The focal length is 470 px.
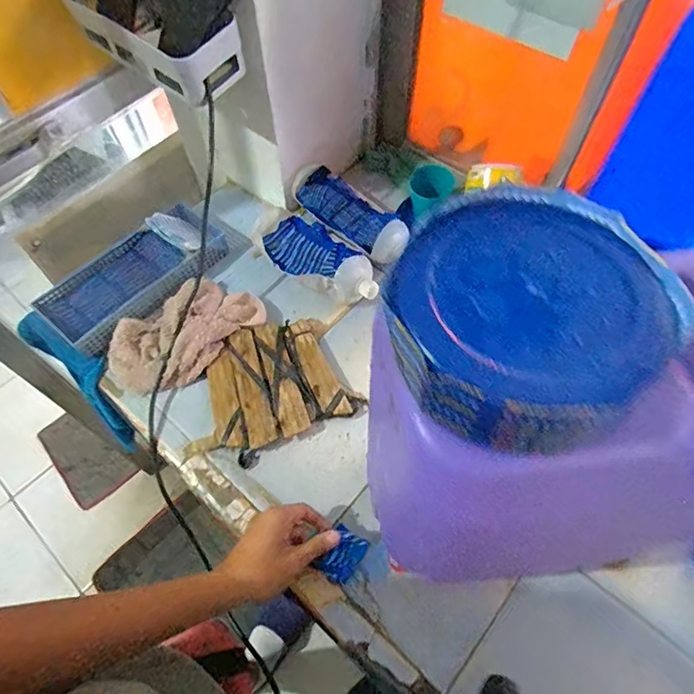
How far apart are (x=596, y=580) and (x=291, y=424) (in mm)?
402

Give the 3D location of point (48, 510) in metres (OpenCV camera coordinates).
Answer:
(-0.927, 0.508, 1.454)

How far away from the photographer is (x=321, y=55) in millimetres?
745

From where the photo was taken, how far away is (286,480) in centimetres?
61.2

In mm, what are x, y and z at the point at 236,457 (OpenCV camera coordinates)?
(-147, 147, 619)

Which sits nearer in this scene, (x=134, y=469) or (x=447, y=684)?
(x=447, y=684)

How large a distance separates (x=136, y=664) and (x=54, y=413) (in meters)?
1.509

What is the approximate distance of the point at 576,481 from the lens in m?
0.529

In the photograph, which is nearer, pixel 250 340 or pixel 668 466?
pixel 668 466

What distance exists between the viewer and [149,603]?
0.424m

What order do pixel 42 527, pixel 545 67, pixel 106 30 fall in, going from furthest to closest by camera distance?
pixel 42 527 > pixel 545 67 > pixel 106 30

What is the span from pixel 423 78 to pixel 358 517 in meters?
0.692

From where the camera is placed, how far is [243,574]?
46.4cm

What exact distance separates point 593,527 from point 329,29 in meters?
0.781

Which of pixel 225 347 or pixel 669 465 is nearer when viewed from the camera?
pixel 669 465

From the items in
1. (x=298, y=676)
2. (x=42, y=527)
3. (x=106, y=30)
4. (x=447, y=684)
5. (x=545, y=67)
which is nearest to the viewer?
(x=447, y=684)

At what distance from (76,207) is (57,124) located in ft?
0.562

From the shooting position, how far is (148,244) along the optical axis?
0.776 metres

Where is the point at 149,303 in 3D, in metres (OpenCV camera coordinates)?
(-0.311, -0.069, 0.738)

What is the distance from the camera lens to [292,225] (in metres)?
0.784

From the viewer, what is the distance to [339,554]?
0.521 m

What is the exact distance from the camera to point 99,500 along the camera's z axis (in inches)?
56.92

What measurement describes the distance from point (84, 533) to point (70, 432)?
1.065 feet
